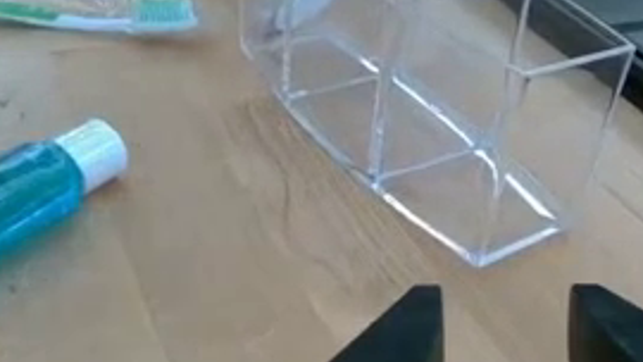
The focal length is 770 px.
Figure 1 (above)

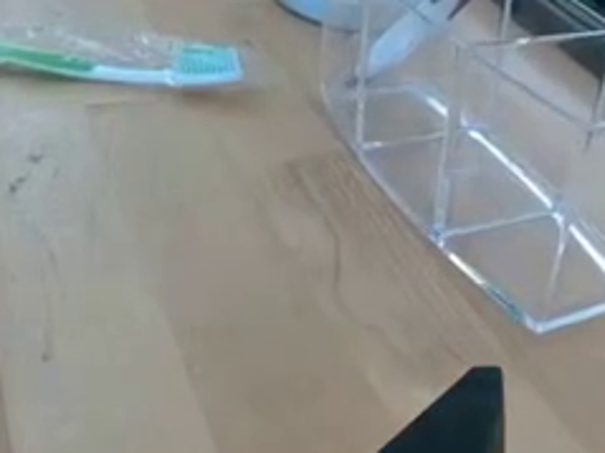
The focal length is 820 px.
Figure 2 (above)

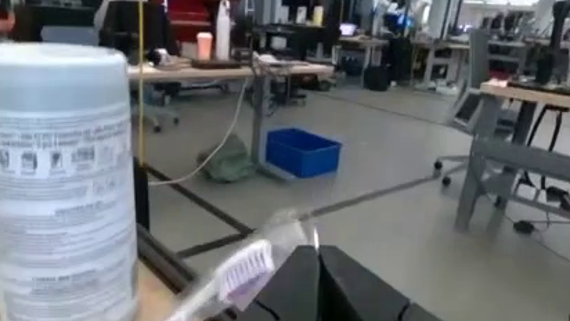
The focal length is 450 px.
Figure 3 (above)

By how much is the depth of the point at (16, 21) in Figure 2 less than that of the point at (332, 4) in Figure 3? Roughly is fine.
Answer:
5.15 m
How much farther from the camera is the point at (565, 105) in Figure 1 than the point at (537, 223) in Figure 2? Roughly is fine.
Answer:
0.05 m
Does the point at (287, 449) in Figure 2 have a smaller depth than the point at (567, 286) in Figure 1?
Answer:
Yes
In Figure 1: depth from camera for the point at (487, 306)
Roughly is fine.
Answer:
Approx. 0.26 m
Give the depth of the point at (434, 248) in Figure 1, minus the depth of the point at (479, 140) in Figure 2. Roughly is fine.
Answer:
-0.09 m
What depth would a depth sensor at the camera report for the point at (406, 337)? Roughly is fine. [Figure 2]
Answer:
Approx. 0.26 m
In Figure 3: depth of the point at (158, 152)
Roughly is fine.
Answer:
Approx. 3.48 m
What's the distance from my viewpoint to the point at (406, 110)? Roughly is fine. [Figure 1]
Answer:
Approx. 0.36 m
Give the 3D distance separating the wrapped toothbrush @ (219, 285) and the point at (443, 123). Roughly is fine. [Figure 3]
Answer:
Approx. 5.17 m
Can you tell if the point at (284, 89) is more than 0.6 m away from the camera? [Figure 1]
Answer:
No
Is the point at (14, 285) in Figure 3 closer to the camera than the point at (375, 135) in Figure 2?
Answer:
Yes
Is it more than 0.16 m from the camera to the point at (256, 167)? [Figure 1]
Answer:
Yes
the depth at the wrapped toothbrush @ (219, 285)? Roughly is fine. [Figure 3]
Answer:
Approx. 0.20 m
